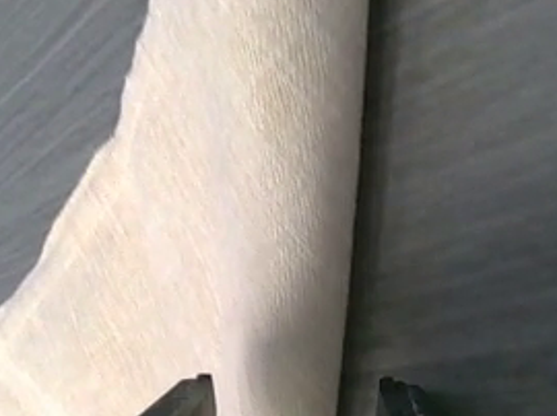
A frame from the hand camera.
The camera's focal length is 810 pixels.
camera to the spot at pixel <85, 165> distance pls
Approximately 233 mm.
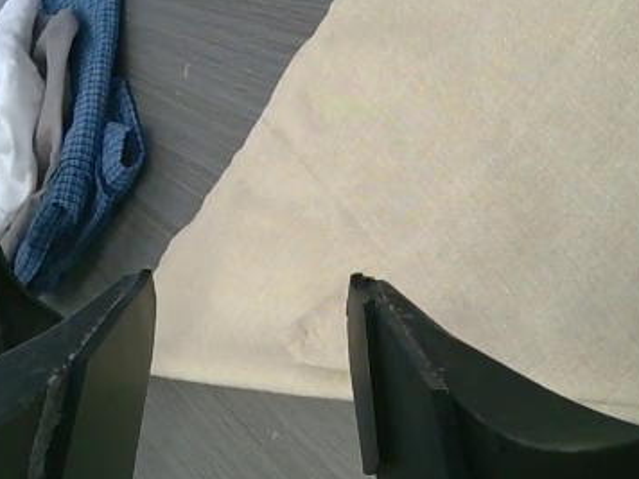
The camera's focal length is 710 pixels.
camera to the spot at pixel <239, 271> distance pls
Approximately 423 mm.
